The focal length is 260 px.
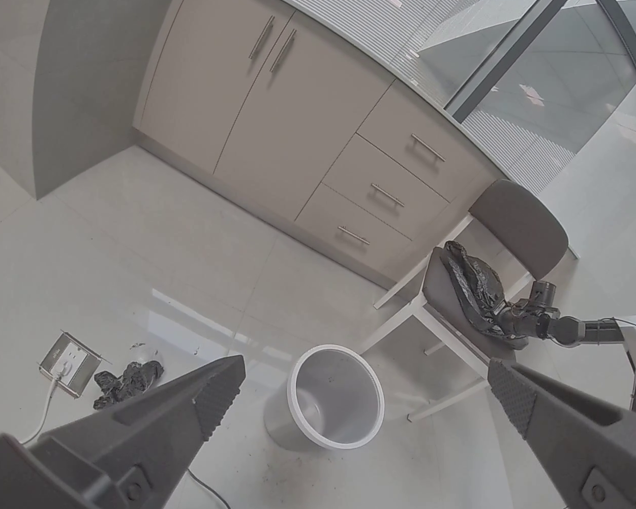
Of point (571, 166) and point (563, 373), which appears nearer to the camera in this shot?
point (563, 373)

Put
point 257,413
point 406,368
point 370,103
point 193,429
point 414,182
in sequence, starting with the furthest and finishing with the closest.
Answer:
point 406,368
point 414,182
point 370,103
point 257,413
point 193,429

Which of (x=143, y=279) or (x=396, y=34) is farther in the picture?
(x=396, y=34)

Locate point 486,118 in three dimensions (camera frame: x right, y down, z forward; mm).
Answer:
(876, -721, 1098)

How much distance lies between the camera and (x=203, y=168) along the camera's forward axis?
3.204 feet

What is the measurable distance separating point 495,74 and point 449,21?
351mm

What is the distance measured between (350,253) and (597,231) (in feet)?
4.136

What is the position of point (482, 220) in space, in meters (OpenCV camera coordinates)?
(0.567, -0.114, 0.794)

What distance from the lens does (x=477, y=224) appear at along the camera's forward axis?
93.9cm

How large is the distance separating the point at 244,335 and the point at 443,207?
2.717 ft

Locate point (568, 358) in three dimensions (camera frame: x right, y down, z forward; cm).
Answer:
(107.7, 49.3, 80.2)

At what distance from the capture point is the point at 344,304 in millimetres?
1086

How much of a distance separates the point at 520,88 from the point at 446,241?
103.2 centimetres

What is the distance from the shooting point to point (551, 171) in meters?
1.186

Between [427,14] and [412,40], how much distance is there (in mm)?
154

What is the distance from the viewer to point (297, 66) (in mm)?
700

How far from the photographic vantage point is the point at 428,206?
36.57 inches

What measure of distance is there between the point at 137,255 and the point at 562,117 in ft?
6.905

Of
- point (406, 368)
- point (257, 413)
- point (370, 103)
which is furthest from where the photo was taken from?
point (406, 368)

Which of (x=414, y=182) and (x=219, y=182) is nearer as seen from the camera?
(x=414, y=182)

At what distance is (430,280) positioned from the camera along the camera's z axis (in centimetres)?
66.0

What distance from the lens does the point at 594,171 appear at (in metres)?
0.927

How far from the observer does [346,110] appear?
2.508 feet
